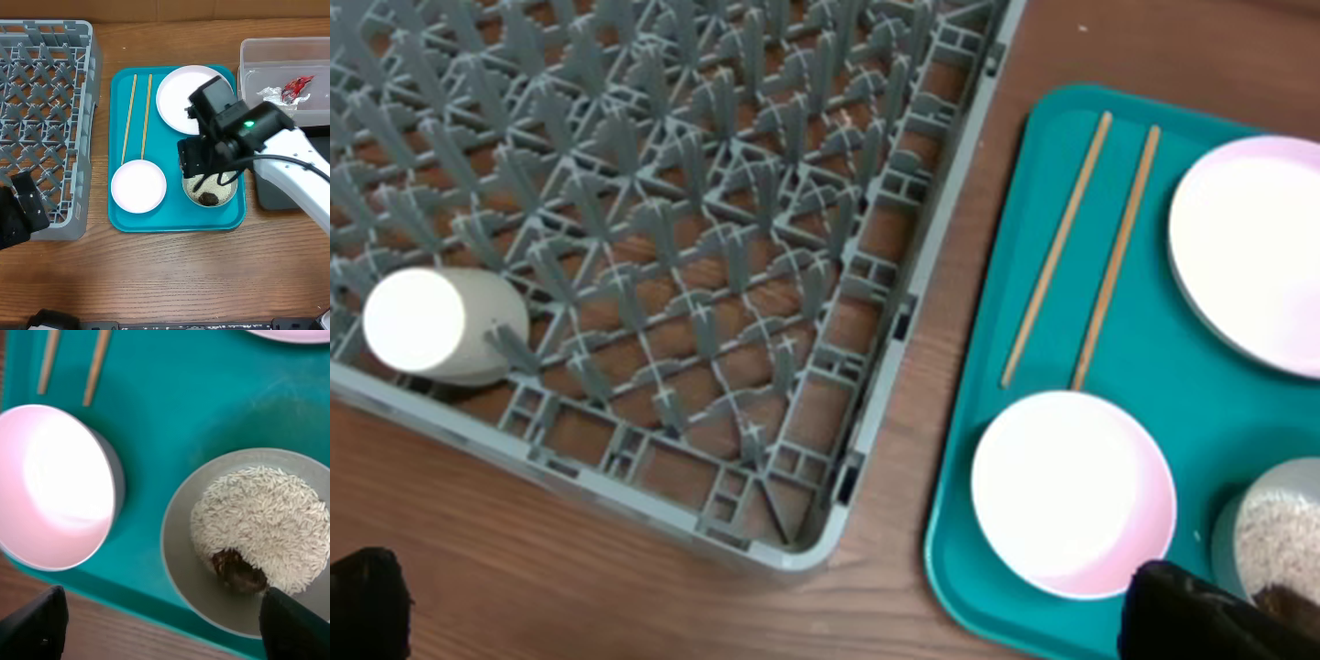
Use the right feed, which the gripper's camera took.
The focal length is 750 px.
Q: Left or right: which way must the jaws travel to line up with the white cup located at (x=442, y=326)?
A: left
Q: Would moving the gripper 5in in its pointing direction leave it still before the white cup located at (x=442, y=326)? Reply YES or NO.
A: YES
